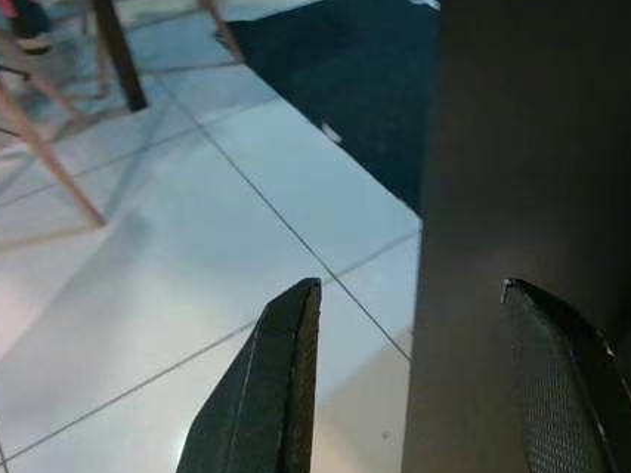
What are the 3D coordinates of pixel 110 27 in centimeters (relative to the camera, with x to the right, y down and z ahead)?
(-41.8, -42.7, 124.9)

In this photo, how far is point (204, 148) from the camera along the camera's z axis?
4.300ft

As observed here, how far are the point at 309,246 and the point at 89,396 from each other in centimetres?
43.7

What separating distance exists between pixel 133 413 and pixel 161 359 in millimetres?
91

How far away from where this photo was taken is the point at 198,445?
0.238ft

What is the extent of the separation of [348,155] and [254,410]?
1.222 m

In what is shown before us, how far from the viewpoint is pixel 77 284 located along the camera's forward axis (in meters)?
1.075

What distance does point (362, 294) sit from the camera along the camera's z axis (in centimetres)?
103.4

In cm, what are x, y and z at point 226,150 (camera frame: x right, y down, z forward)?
(-18.9, -18.6, 130.4)

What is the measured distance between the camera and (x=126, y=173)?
4.149ft

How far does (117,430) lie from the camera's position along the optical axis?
89.8 centimetres

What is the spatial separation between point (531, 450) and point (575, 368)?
1.8 cm

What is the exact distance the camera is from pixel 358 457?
2.787 ft

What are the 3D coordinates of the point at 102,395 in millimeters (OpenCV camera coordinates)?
(-320, 240, 936)

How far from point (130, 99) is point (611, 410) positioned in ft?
4.669

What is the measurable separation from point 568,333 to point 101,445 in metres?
0.917

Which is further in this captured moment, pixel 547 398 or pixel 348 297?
pixel 348 297

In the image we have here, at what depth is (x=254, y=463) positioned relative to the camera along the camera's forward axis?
6.8 cm

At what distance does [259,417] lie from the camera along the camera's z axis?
0.072 meters
